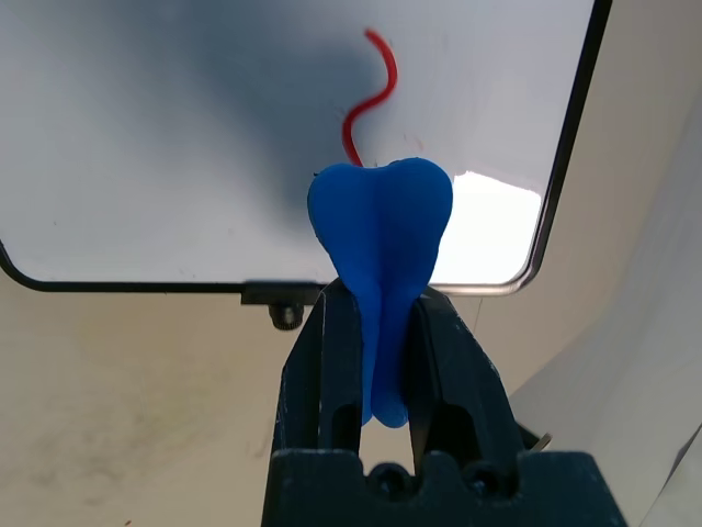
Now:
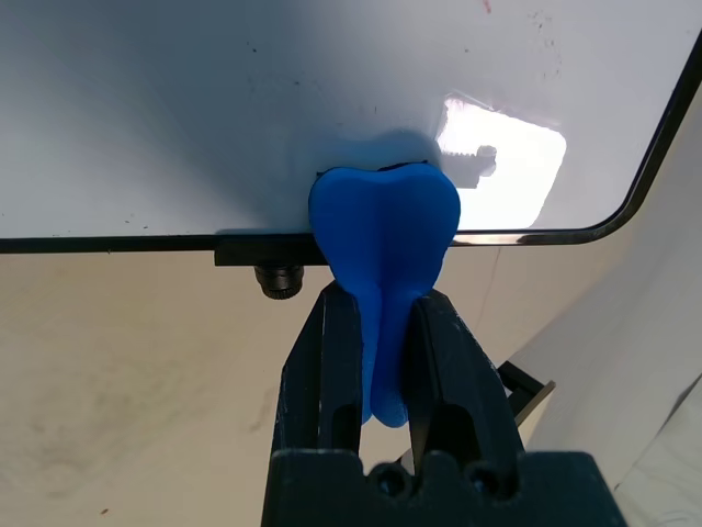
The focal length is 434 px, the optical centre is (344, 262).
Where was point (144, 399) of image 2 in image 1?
[168, 421]
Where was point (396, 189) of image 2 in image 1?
moved
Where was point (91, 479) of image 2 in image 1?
[120, 490]
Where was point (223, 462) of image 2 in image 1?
[225, 486]
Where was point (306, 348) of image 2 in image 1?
on the gripper
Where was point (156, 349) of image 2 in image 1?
[182, 380]
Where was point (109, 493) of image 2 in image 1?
[132, 505]
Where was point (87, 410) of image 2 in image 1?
[125, 427]
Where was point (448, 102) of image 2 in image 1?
hidden
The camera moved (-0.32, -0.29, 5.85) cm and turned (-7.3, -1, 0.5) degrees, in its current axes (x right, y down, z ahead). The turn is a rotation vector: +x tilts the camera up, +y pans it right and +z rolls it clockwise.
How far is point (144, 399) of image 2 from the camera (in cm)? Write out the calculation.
In image 1: (168, 421)
Lens distortion: small
Without the rotation = (168, 421) rotated by (7.3, 1, -0.5) degrees = (184, 361)
Disparity in x = 184 - 144 = 40 px
Pixels from centre = 184 - 344 = -160 px
Depth = (focal length × move right - pixels from centre × move ahead) / disparity = (434 × (-0.32) - (-160) × 5.85) / 40 = (-138.88 - (-936)) / 40 = 797.12 / 40 = 19.9 cm
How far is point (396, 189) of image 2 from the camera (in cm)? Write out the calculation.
In image 1: it moved, so can't triangulate
Depth by eye ≈ 9.9 cm
